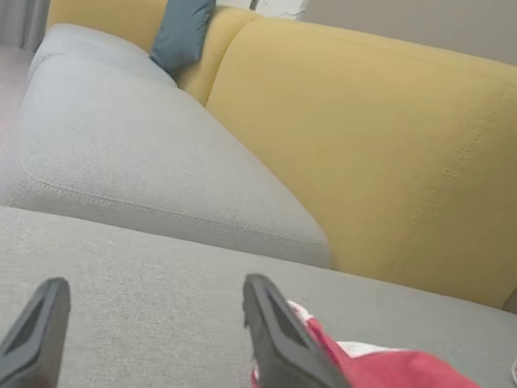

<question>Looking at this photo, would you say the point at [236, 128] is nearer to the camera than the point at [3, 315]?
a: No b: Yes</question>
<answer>a</answer>
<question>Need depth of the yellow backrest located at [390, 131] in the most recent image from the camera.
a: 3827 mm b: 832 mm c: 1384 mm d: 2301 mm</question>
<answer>b</answer>
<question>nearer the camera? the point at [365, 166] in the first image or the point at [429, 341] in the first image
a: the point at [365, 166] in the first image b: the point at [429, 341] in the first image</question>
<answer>b</answer>
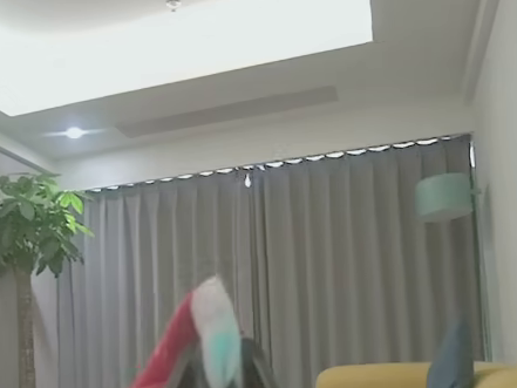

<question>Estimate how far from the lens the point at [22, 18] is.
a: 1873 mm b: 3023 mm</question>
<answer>b</answer>
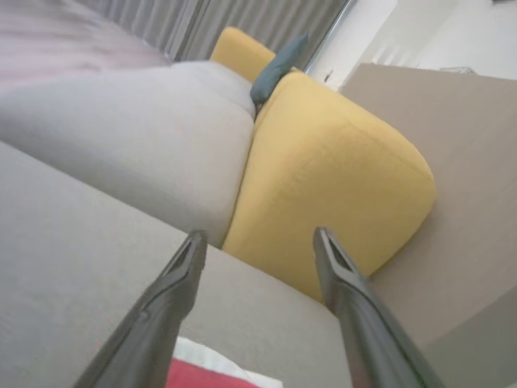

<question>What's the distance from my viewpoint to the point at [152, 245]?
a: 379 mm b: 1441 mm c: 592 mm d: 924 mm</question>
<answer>a</answer>
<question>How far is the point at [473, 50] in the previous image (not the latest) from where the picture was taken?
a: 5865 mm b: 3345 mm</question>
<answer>b</answer>
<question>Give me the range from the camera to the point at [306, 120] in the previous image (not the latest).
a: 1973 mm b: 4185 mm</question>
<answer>b</answer>
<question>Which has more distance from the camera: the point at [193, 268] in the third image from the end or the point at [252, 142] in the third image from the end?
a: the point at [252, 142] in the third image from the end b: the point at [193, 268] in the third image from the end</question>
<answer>a</answer>
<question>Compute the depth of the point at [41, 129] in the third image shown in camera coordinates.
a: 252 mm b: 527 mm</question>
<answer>b</answer>
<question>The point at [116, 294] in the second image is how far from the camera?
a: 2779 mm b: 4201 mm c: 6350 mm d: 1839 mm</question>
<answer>b</answer>
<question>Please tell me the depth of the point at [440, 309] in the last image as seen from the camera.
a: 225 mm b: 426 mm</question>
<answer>b</answer>
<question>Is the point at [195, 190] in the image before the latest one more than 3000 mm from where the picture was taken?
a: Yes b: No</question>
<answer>a</answer>
